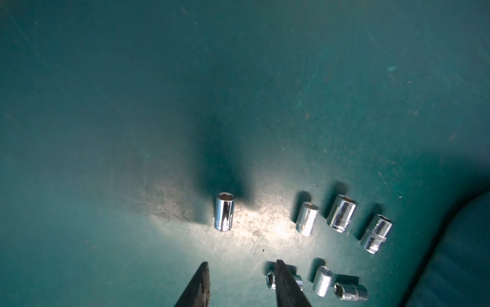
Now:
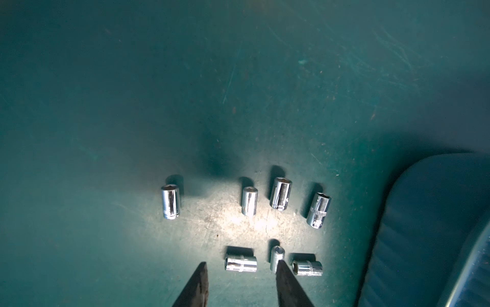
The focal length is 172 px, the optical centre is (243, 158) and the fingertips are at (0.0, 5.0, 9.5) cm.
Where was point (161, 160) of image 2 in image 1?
[218, 164]
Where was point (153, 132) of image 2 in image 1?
[215, 133]
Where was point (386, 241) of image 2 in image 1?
[441, 271]
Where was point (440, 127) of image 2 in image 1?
out of view
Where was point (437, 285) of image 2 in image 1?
out of view
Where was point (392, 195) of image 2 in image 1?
[454, 223]
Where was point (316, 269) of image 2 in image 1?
[361, 294]
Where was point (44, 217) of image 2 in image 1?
[84, 216]
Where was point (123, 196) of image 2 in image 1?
[171, 200]
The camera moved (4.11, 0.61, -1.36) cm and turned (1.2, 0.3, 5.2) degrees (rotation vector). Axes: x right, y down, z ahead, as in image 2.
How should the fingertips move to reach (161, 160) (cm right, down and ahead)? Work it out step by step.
Match in image 1: (218, 164)
Lens distortion: small
Without the rotation = (218, 164) rotated by (-1.2, -0.3, -5.2) degrees = (218, 170)
Disparity in x = 218 - 161 = 57 px
Pixels from centre = 218 - 243 = -25 px
Depth = (focal length * move right - pixels from centre * move ahead) / disparity = (172 * 4.11 - (-25) * (-1.36)) / 57 = (706.92 - 34) / 57 = 672.92 / 57 = 11.8 cm
Right of the camera = (x - centre x) * depth / focal length = (161 - 243) * 11.8 / 172 = -5.6 cm
Down from the camera = (y - centre y) * depth / focal length = (160 - 158) * 11.8 / 172 = 0.1 cm
From the fingertips = (right, down, depth) - fingertips = (-5.6, 0.1, 11.8) - (0.0, 5.0, 9.5) = (-5.6, -4.9, 2.3) cm
If I closed now, would that point be between the fingertips? no
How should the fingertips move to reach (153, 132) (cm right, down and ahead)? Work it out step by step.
Match in image 1: (215, 133)
Lens distortion: small
Without the rotation = (215, 133) rotated by (-1.2, -0.3, -5.2) degrees = (212, 139)
Disparity in x = 212 - 153 = 59 px
Pixels from centre = 212 - 243 = -31 px
Depth = (focal length * move right - pixels from centre * move ahead) / disparity = (172 * 4.11 - (-31) * (-1.36)) / 59 = (706.92 - 42.16) / 59 = 664.76 / 59 = 11.3 cm
Right of the camera = (x - centre x) * depth / focal length = (153 - 243) * 11.3 / 172 = -5.9 cm
Down from the camera = (y - centre y) * depth / focal length = (132 - 158) * 11.3 / 172 = -1.7 cm
From the fingertips = (right, down, depth) - fingertips = (-5.9, -1.7, 11.3) - (0.0, 5.0, 9.5) = (-5.9, -6.7, 1.8) cm
If I closed now, would that point be between the fingertips? no
